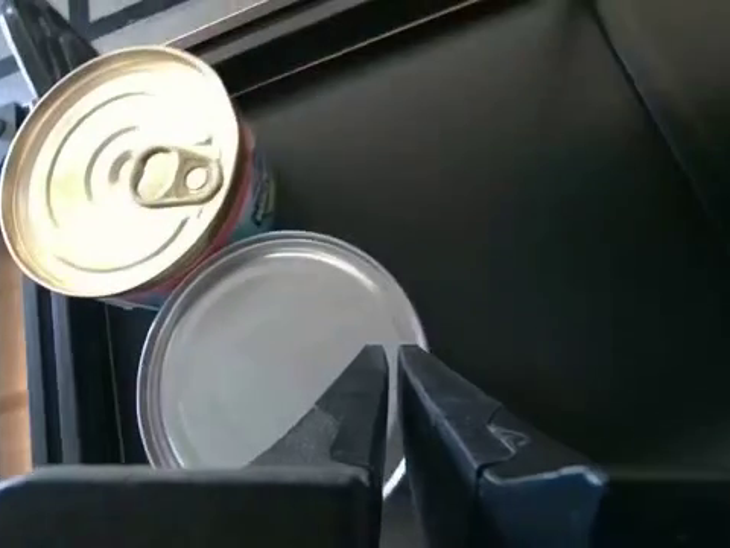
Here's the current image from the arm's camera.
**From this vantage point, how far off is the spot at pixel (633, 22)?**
About 174 millimeters.

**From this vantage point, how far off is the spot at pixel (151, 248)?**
About 135 millimeters.

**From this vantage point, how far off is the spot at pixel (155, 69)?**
About 150 millimeters.

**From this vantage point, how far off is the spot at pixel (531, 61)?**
About 179 millimeters.

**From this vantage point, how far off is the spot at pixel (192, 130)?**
About 142 millimeters.

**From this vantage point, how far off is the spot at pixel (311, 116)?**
About 195 millimeters.

